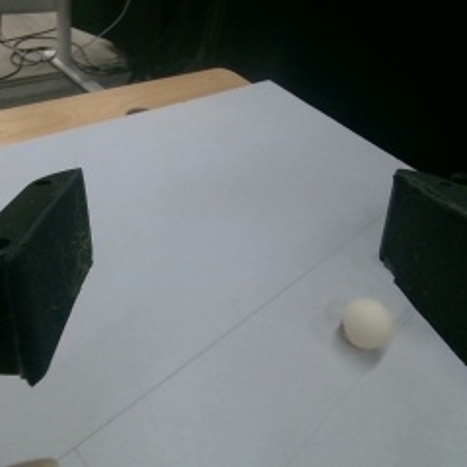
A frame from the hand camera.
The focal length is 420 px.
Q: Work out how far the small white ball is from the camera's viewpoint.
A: About 32.4 cm.
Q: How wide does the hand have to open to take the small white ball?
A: About 4.0 cm.
